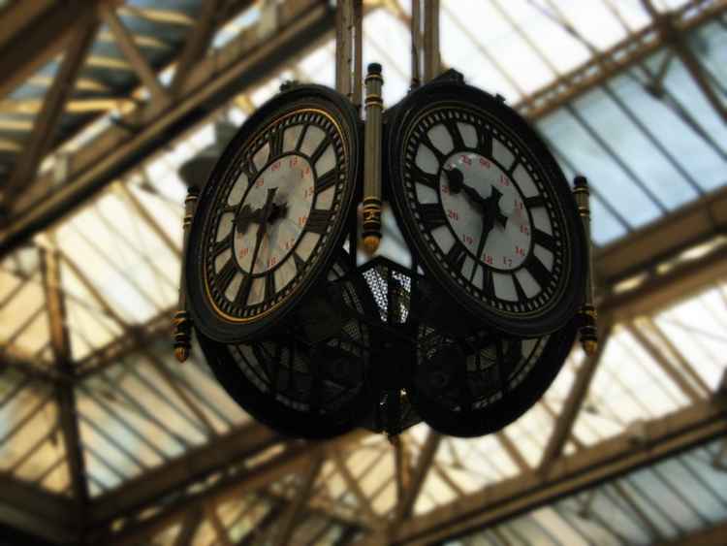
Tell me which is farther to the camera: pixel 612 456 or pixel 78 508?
pixel 78 508

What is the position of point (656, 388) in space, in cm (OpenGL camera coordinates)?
(415, -163, -2391)

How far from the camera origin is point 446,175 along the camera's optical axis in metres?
8.04

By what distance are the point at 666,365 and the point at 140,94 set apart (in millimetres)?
7945

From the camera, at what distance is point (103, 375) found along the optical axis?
26812 mm

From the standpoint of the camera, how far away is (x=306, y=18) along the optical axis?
16484 mm

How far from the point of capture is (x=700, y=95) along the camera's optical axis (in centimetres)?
1964

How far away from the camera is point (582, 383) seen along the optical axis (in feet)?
70.8

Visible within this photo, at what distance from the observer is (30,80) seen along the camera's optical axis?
20.9 meters

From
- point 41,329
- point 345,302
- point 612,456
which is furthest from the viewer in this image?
point 41,329

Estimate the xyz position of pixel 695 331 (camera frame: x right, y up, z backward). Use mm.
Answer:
(4500, -788, -22922)

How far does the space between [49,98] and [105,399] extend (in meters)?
9.25

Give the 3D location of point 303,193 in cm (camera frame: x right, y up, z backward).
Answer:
(-28, 38, -807)

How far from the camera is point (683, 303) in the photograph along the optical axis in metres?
22.7

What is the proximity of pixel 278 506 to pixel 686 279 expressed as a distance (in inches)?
384

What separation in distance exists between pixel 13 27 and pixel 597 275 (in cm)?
780

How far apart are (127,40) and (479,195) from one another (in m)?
10.6

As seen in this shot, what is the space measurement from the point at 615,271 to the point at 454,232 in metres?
13.4

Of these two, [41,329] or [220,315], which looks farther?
[41,329]

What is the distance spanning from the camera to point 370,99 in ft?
26.1

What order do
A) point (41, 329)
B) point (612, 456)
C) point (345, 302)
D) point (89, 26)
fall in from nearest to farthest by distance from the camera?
1. point (345, 302)
2. point (89, 26)
3. point (612, 456)
4. point (41, 329)

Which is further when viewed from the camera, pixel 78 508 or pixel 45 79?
pixel 78 508

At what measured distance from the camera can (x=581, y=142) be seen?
2100cm
